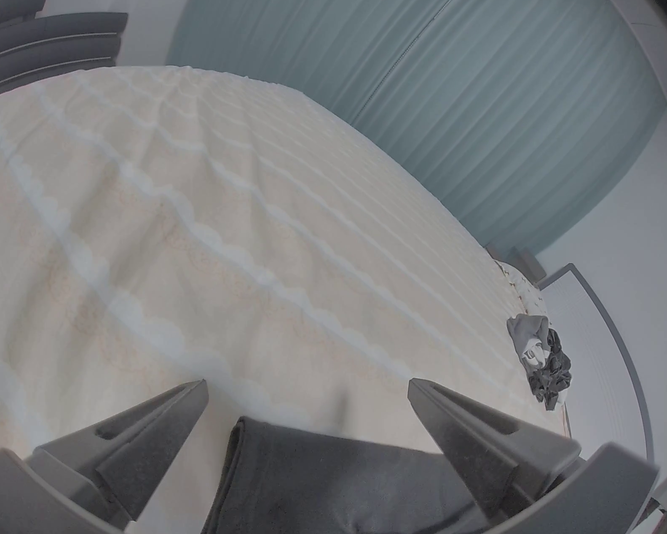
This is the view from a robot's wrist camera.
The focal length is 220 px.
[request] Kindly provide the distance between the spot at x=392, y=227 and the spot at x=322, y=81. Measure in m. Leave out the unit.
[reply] 1.329
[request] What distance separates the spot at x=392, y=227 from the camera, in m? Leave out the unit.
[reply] 0.380
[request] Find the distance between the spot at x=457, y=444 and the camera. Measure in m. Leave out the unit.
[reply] 0.057
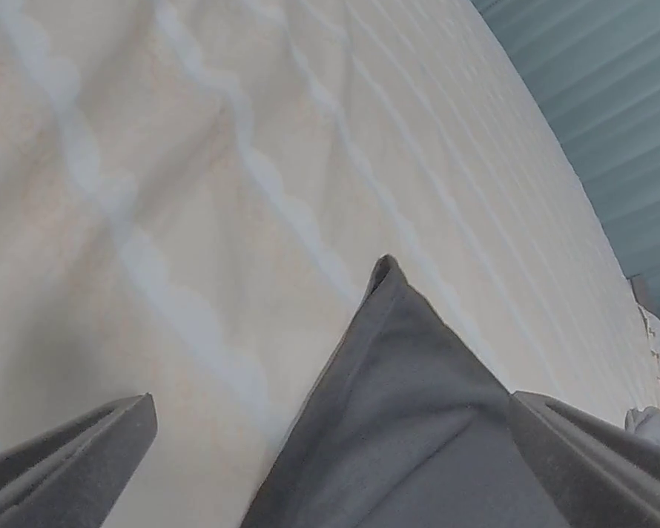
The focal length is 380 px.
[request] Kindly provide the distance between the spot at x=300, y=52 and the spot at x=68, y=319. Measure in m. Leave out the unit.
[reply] 0.209
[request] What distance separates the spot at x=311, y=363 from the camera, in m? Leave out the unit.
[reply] 0.166
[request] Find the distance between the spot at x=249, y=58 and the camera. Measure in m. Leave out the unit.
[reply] 0.193
